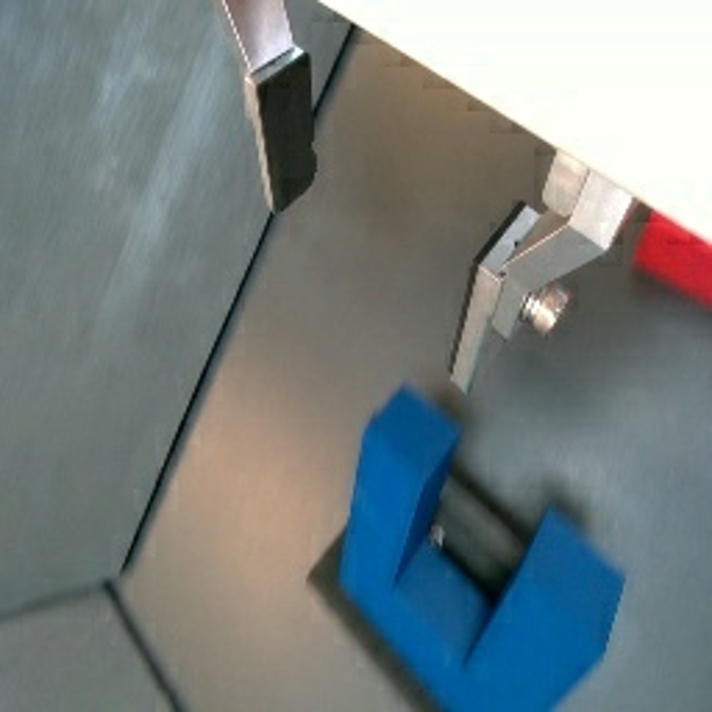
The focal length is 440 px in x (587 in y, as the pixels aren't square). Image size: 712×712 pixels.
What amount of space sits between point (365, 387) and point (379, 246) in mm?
71

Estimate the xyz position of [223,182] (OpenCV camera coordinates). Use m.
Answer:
(-0.089, -0.093, 0.311)

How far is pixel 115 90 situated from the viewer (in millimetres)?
286

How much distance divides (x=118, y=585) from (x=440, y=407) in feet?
0.961

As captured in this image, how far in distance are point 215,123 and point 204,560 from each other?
0.784ft

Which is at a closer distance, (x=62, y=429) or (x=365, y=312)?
(x=365, y=312)

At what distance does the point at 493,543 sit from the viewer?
0.644ft

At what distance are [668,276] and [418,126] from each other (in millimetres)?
158

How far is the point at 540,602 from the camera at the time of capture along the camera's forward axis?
0.146 m

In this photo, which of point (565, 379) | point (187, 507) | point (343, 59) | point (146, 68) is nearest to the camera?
point (565, 379)

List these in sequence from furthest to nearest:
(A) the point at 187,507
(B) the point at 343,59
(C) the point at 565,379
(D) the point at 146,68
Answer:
(A) the point at 187,507, (B) the point at 343,59, (D) the point at 146,68, (C) the point at 565,379

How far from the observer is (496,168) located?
261 millimetres

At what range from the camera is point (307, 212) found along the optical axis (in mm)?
316

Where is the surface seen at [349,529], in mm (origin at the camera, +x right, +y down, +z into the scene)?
(0, 65, 217)

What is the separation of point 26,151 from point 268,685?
1.021ft

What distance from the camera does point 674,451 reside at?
21.0 cm

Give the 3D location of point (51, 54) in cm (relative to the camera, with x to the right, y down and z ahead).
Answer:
(-19.0, -14.5, 27.5)

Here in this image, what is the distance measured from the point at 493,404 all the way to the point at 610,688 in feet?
0.386

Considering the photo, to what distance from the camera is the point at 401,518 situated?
18.3cm

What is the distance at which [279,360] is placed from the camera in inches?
12.34

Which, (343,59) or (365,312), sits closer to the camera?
(365,312)

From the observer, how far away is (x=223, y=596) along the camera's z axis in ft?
1.029

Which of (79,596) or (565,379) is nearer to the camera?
(565,379)
